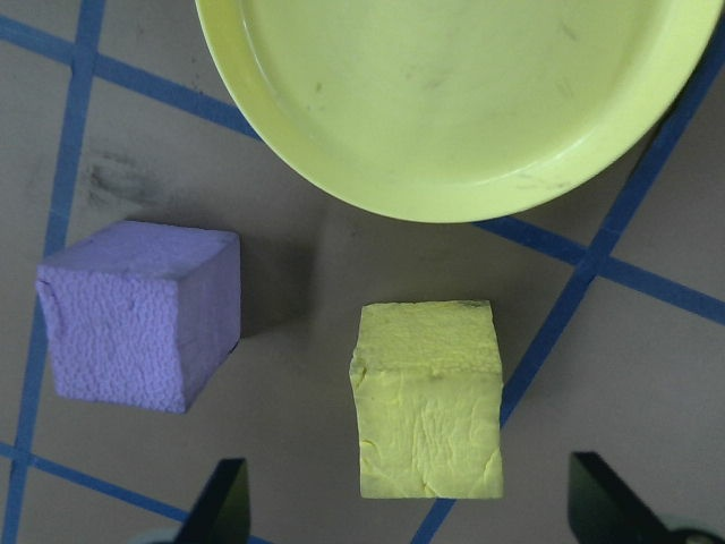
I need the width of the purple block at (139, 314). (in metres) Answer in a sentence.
From the image, the width of the purple block at (139, 314) is estimated at 0.086 metres.
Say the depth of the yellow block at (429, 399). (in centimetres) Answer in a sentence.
Measured from the camera, the yellow block at (429, 399) is 19.7 centimetres away.
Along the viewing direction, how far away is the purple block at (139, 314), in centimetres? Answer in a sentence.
In camera coordinates, the purple block at (139, 314) has a depth of 19.4 centimetres.
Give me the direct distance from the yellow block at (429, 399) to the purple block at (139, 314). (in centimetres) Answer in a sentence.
Measured point to point, the yellow block at (429, 399) and the purple block at (139, 314) are 11.2 centimetres apart.
